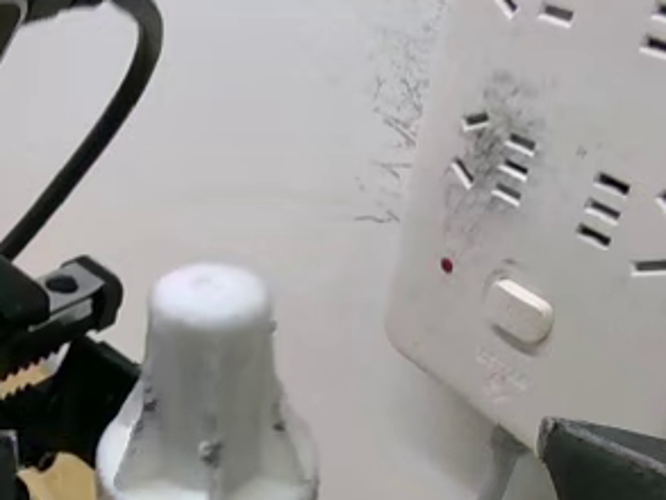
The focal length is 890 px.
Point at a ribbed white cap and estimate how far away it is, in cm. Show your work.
Pixel: (203, 460)
Edges: (98, 453), (314, 453)
Size in pixels = 314 − 98 = 216 px
True size ≈ 2.9 cm
Depth = focal length × true size / size in pixels = 890 × 2.9 / 216 = 11.9 cm
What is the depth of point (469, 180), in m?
0.245
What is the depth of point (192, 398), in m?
0.107
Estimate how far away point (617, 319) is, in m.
0.219
